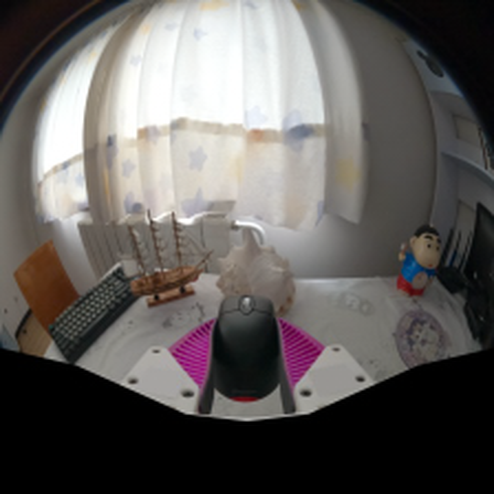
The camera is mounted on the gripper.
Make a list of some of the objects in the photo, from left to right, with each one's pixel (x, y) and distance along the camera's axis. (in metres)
- white radiator: [106, 245], 0.757 m
- wooden model ship: [173, 278], 0.431 m
- large white seashell: [250, 267], 0.392 m

